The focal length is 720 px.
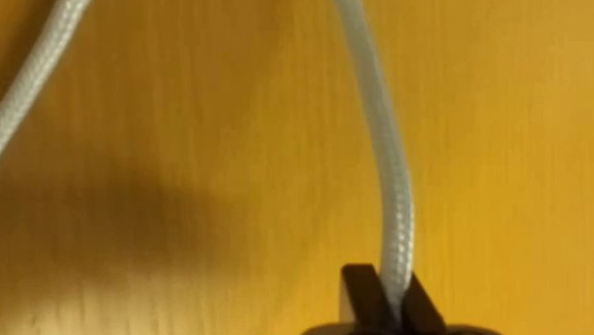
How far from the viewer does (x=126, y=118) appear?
0.182 m

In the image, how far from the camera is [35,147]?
0.167m

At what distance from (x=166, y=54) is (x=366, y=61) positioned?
52 mm

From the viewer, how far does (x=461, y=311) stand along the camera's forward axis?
0.269 metres

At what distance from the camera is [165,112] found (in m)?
0.189

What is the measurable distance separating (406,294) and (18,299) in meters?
0.091

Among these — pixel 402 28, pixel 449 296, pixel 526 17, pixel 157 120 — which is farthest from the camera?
pixel 526 17

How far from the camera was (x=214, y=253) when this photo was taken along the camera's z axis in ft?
0.656

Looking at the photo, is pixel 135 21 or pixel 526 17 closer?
pixel 135 21

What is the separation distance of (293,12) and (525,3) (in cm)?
11.3

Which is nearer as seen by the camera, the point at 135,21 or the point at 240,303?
the point at 135,21

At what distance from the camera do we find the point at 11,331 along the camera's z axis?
164 mm

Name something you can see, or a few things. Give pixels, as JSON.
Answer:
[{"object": "rope", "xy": [391, 161]}]

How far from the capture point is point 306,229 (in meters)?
0.220

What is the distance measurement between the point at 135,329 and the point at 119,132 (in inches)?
2.04

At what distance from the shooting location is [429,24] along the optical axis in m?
0.251

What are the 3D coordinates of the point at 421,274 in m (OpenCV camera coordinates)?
(0.043, 0.038, 0.254)

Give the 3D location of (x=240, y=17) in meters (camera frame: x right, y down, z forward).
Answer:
(-0.016, -0.042, 0.203)
